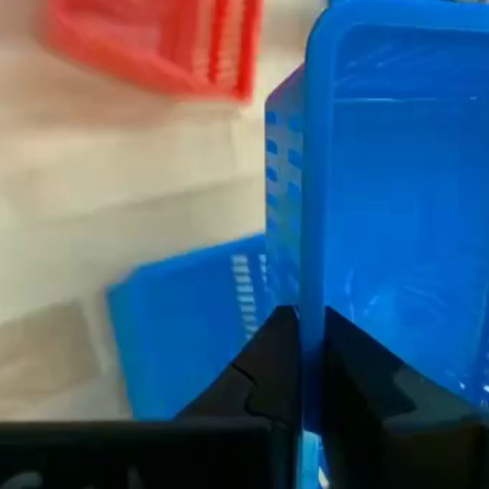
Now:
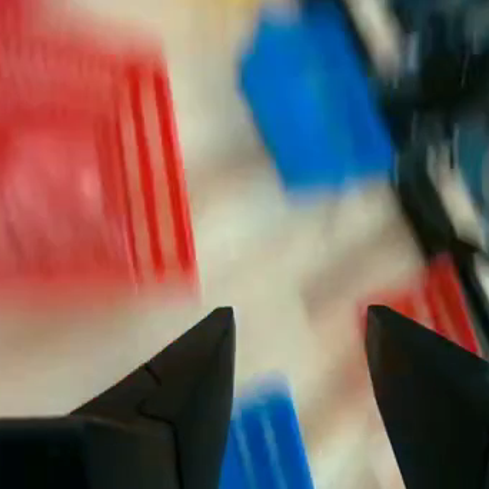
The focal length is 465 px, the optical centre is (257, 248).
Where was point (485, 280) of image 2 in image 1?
out of view
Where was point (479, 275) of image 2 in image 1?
out of view
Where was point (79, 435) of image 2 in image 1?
on the gripper
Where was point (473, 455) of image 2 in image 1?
on the gripper
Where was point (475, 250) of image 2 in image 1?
out of view
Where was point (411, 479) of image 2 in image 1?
on the gripper
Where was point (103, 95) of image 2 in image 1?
out of view
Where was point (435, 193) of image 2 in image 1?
hidden
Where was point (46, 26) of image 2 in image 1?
out of view
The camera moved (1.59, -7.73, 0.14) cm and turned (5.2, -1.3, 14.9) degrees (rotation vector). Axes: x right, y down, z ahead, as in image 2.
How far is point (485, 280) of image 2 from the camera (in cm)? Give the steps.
Match in image 1: out of view, so can't triangulate
Depth ~ 56.6 cm
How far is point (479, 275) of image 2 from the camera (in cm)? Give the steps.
Match in image 1: out of view, so can't triangulate
Depth ~ 56.5 cm
